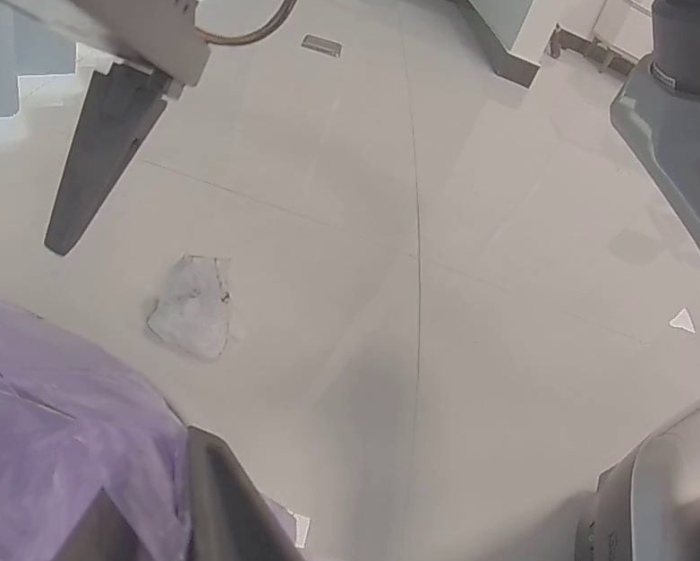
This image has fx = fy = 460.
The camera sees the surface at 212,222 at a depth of 674 millimeters.
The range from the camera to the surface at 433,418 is 608 millimeters.
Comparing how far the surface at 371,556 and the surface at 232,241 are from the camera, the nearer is the surface at 371,556.
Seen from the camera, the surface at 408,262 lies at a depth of 783 millimeters.
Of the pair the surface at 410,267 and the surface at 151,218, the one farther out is the surface at 410,267.
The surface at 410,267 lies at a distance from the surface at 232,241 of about 289 millimeters.
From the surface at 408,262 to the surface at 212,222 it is 321 millimeters.
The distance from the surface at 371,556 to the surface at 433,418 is 191 millimeters.
